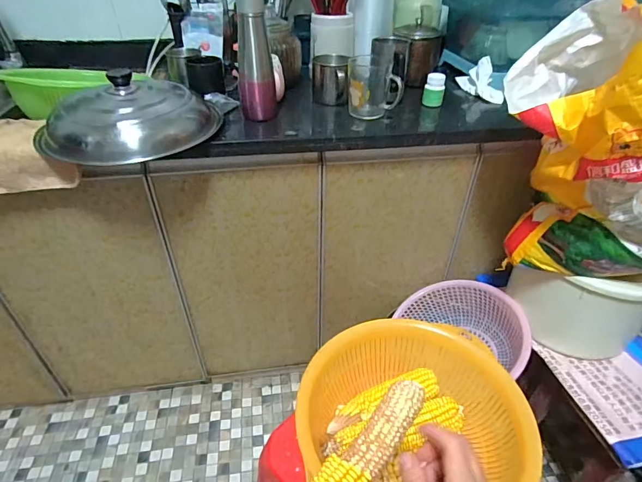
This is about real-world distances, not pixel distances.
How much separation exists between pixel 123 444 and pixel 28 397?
1.019ft

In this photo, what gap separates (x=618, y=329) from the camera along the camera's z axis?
858 millimetres

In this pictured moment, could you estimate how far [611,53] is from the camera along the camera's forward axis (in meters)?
0.645

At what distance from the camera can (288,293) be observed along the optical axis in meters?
1.008

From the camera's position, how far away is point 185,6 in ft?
3.177

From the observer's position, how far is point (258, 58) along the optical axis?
2.397 feet

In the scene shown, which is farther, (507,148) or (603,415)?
(507,148)

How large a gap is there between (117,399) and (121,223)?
61.2 cm

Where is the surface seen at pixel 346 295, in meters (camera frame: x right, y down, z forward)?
(0.070, 0.146, 1.060)

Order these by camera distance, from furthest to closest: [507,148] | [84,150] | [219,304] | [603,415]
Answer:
[219,304] > [507,148] > [603,415] > [84,150]

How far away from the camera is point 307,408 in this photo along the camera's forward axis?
523 millimetres

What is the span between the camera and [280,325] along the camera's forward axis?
1.088 meters

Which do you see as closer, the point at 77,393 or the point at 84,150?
the point at 84,150

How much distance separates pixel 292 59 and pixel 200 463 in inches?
40.19

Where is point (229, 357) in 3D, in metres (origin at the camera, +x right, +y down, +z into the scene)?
(-0.268, 0.341, 1.145)

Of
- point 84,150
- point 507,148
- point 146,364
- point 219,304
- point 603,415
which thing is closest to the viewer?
point 84,150

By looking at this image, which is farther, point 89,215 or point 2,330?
point 2,330

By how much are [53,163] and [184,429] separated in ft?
2.525

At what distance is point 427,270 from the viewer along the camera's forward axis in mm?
1038

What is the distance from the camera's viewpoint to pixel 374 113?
0.844m

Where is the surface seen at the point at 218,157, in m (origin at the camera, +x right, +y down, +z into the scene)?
(-0.197, -0.162, 0.758)

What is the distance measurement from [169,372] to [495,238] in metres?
0.971

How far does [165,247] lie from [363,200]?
17.67 inches
